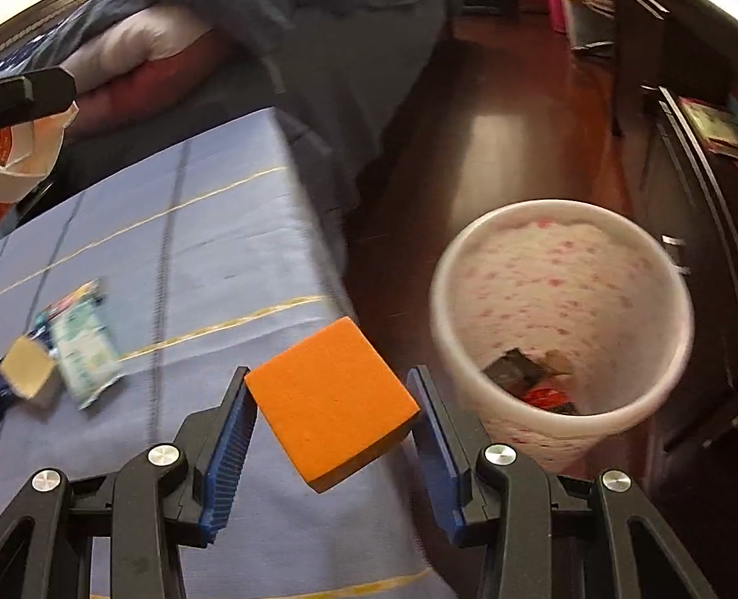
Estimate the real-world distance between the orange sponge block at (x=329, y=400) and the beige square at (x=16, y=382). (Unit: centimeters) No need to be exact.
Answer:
roughly 25 cm
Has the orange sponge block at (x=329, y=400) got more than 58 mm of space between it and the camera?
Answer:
Yes.
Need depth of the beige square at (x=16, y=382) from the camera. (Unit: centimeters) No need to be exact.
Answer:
Somewhere near 20 cm.
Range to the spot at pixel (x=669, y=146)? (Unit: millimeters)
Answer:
I'd estimate 570 mm.
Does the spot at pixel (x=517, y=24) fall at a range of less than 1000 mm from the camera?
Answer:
No.
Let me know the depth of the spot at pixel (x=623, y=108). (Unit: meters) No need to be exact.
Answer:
Somewhere near 0.93 m.
